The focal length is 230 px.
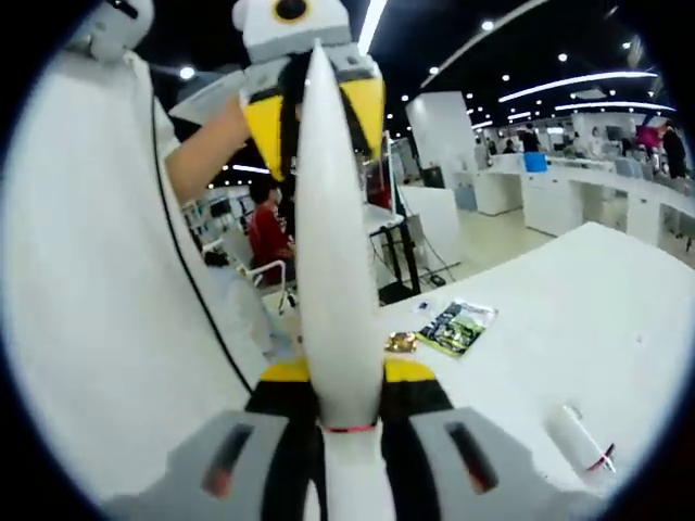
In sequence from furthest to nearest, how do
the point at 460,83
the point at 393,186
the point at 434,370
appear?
1. the point at 460,83
2. the point at 393,186
3. the point at 434,370

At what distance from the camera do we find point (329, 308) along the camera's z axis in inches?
2.86

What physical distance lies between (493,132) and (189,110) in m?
5.79

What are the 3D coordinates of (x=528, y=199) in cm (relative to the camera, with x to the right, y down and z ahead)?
(218.8, -72.0, 206.9)

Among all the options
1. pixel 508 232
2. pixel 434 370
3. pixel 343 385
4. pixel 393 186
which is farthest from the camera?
pixel 508 232

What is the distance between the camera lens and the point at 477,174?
3030 mm

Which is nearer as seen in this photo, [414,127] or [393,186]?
[393,186]

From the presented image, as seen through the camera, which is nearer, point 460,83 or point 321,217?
point 321,217

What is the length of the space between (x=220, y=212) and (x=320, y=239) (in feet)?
17.17

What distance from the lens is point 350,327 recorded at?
7.3cm

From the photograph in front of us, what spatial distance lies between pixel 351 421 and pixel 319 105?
127mm

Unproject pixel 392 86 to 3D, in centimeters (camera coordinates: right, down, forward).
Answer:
(83.5, -330.1, 339.3)

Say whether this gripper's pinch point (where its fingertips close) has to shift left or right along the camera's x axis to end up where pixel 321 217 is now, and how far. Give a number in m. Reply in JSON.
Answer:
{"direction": "left", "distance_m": 0.020}

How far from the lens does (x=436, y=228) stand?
1.93 metres

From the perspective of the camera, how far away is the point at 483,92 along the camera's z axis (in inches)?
132.89

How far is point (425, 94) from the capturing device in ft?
11.50

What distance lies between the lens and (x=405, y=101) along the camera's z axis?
4.08 metres

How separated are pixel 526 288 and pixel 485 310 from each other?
0.14 meters

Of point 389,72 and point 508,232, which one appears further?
point 389,72

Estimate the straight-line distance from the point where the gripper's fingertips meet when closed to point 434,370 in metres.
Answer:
0.28

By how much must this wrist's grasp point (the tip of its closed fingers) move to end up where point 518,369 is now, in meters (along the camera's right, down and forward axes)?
(0.261, 0.124, 0.129)

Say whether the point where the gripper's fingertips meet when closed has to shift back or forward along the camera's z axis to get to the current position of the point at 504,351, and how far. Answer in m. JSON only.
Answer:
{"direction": "forward", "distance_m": 0.177}

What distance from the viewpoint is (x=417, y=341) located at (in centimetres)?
41.4

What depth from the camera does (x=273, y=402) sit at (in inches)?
2.57

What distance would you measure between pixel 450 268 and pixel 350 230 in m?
2.21

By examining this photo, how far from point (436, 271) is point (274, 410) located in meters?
2.19

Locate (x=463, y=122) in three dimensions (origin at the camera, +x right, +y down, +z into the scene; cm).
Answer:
(229.3, -273.6, 355.0)
